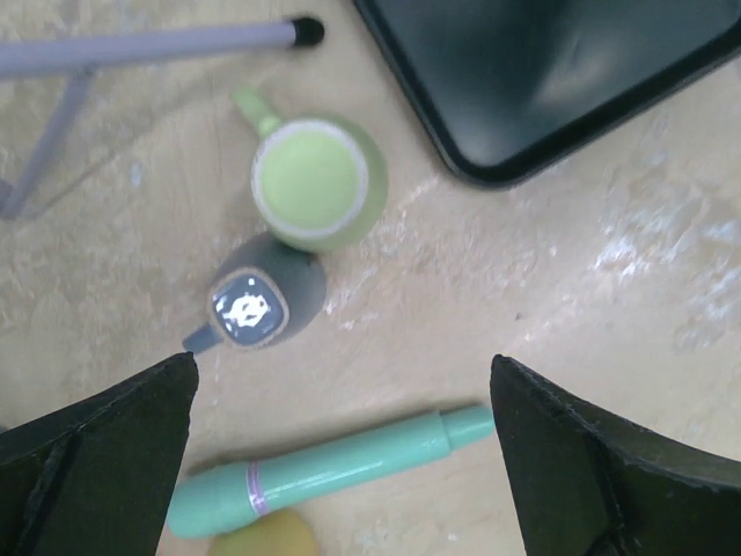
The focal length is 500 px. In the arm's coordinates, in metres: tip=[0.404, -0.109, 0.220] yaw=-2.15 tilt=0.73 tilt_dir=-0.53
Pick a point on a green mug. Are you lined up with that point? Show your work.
Green mug: at (320, 182)
Spot straight below the gripper: (368, 285)
Offset right in the picture ≈ -0.020 m
Offset up in the picture ≈ 0.061 m
Picture right, in the arm's axes = (cos(yaw), sin(yaw)) = (cos(-2.15), sin(-2.15)) = (-0.547, -0.837)
Picture up, in the arm's axes = (-sin(yaw), cos(yaw)) = (0.837, -0.547)
Move = offset right × picture right + offset up × picture up = -0.020 × (-0.547, -0.837) + 0.061 × (0.837, -0.547) = (0.062, -0.017) m
New position = tip + move = (0.404, -0.109) + (0.062, -0.017) = (0.466, -0.126) m
Length of the move = √(0.062² + (-0.017)²) = 0.064 m
Lined up (within 0.02 m)? 0.064 ≥ 0.02, so no
